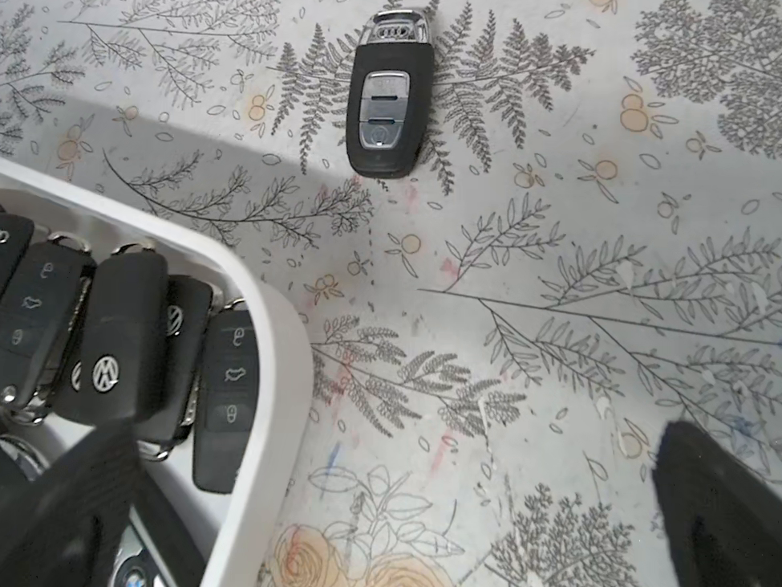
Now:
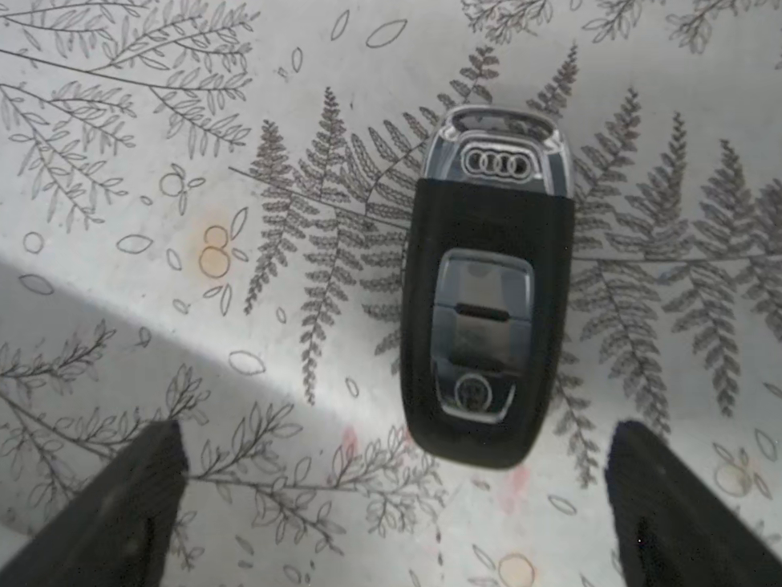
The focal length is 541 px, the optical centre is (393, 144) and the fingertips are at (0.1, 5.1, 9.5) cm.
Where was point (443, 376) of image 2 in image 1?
[365, 130]
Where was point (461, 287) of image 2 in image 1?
[374, 89]
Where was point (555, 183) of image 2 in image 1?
[420, 37]
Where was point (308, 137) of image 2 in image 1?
[306, 47]
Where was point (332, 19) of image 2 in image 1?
out of view
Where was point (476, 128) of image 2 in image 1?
[384, 20]
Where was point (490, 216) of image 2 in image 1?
[389, 55]
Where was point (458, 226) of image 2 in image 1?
[373, 62]
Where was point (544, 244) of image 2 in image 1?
[414, 63]
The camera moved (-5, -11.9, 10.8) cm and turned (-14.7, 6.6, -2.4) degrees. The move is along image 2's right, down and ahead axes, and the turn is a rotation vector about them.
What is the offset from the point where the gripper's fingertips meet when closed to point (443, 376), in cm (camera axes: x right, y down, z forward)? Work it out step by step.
Match in image 1: (365, 130)
Lens distortion: small
Corrected for the turn = (365, 130) rotated by (14.7, -6.6, 2.4) degrees = (303, -17)
Parallax in y = -17 - 376 = -393 px
Pixels from centre = -17 - 144 = -161 px
Depth = (focal length · move down - pixels from centre · move ahead) / parallax = (541 · (-11.9) - (-161) · 10.8) / (-393) = (-6437.9 - (-1738.8)) / (-393) = -4699.1 / (-393) = 12.0 cm
Right of the camera ≈ 1.1 cm
Down from the camera ≈ 4.8 cm
Offset = (right, down, depth) - fingertips = (1.1, 4.8, 12.0) - (0.1, 5.1, 9.5) = (1.0, -0.3, 2.5) cm
If I closed now, would that point be between the fingertips? no
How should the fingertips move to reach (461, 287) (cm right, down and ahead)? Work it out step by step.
Match in image 1: (374, 89)
Lens distortion: small
Corrected for the turn = (374, 89) rotated by (14.7, -6.6, 2.4) degrees = (313, -62)
Parallax in y = -62 - 287 = -349 px
Pixels from centre = -62 - 144 = -206 px
Depth = (focal length · move down - pixels from centre · move ahead) / parallax = (541 · (-11.9) - (-206) · 10.8) / (-349) = (-6437.9 - (-2224.8)) / (-349) = -4213.1 / (-349) = 12.1 cm
Right of the camera ≈ 1.5 cm
Down from the camera ≈ 3.0 cm
Offset = (right, down, depth) - fingertips = (1.5, 3.0, 12.1) - (0.1, 5.1, 9.5) = (1.4, -2.1, 2.6) cm
If I closed now, would that point be between the fingertips? no
